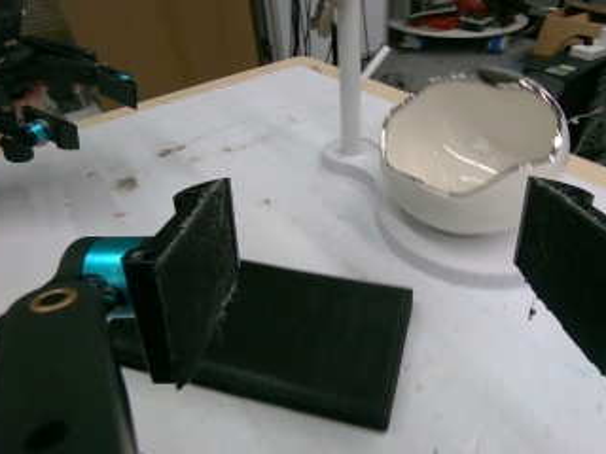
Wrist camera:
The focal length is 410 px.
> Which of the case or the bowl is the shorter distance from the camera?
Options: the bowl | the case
the case
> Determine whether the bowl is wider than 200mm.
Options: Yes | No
No
